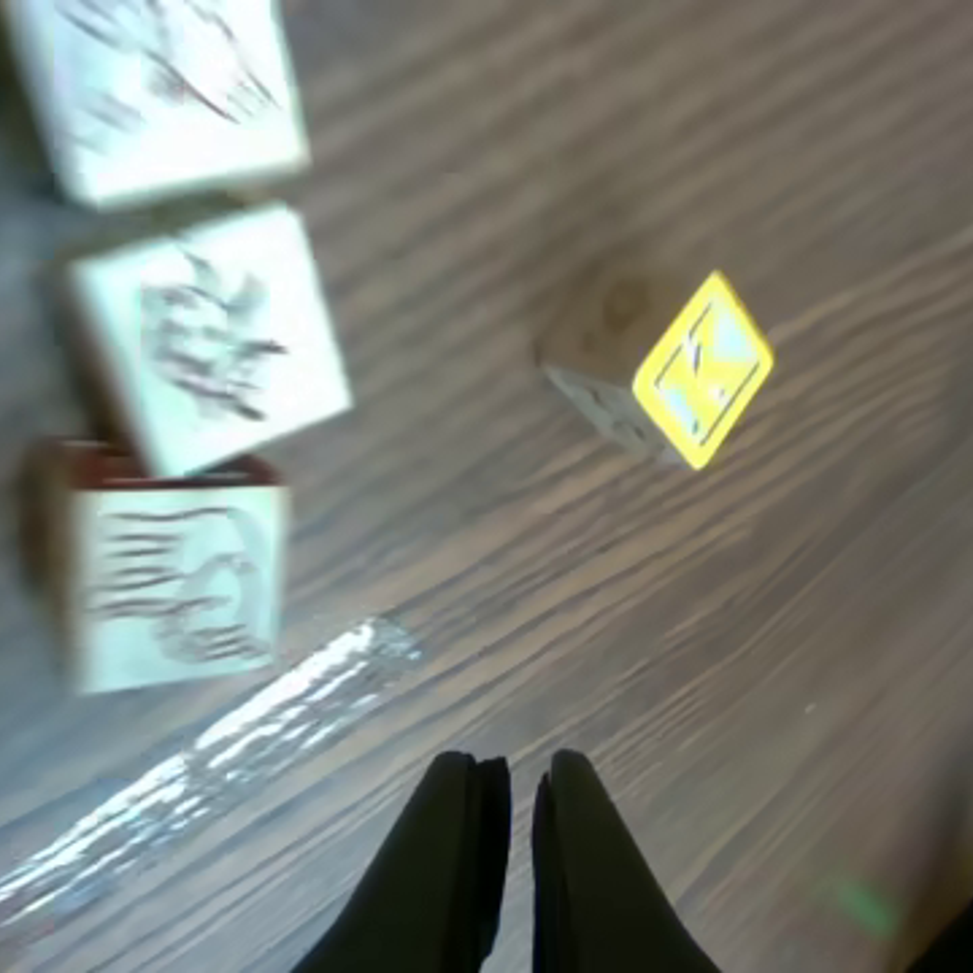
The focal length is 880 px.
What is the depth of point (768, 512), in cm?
25.1
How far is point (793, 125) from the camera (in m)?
0.210
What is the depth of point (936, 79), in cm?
23.5
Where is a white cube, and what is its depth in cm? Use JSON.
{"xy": [158, 77], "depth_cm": 10.5}
